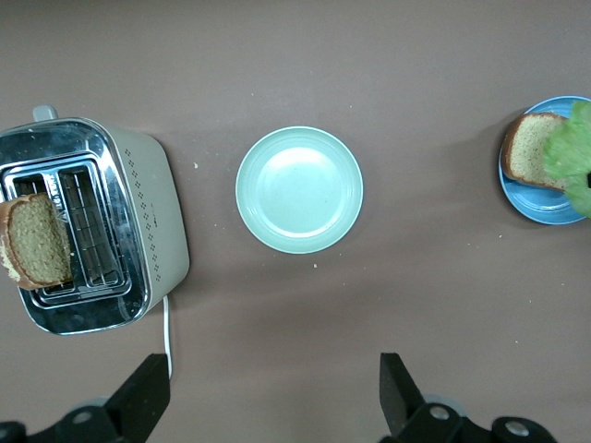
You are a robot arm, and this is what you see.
1. What's the distance between the gripper's fingertips and the toaster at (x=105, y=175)? Tell me briefly.
About 0.333 meters straight-line.
2. What's the distance between the gripper's fingertips and the slice at (x=33, y=237)? Tell me briefly.
About 0.364 meters straight-line.
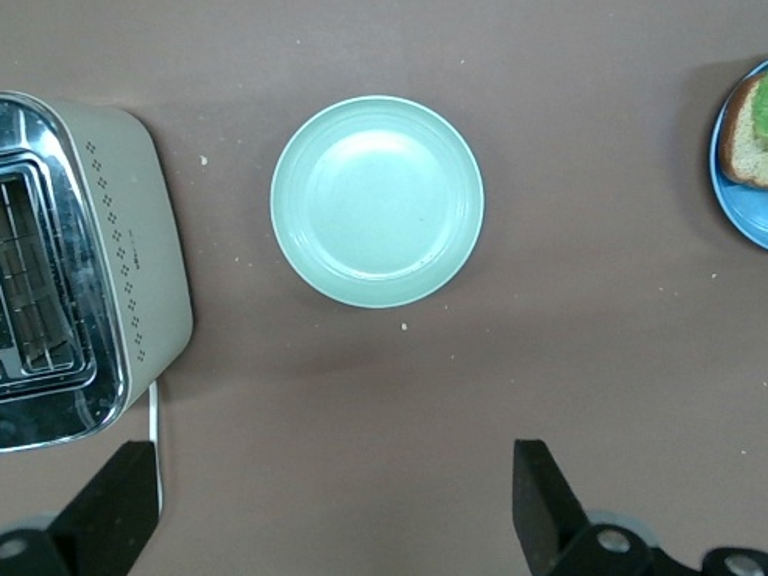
3. What's the distance between the gripper's fingertips and the plate at (x=376, y=187)? Tell me briefly.
About 0.427 meters straight-line.
4. What's the distance between the gripper's fingertips and the toaster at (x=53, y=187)? Tell me briefly.
About 0.326 meters straight-line.
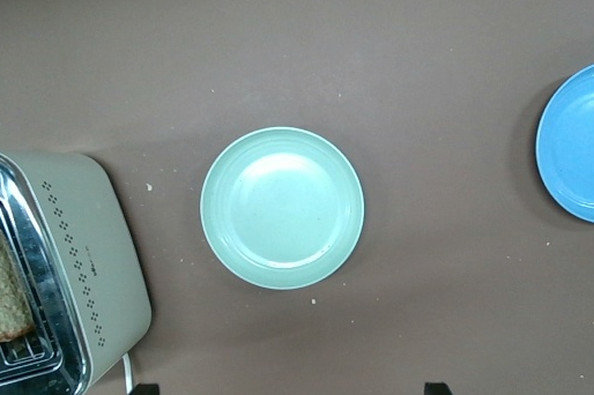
5. What's the distance between the gripper's fingertips and the toaster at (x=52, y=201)? Tell me briefly.
About 0.362 meters straight-line.
6. What's the distance between the gripper's fingertips and the pale mint-green plate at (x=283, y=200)? Tell me briefly.
About 0.409 meters straight-line.
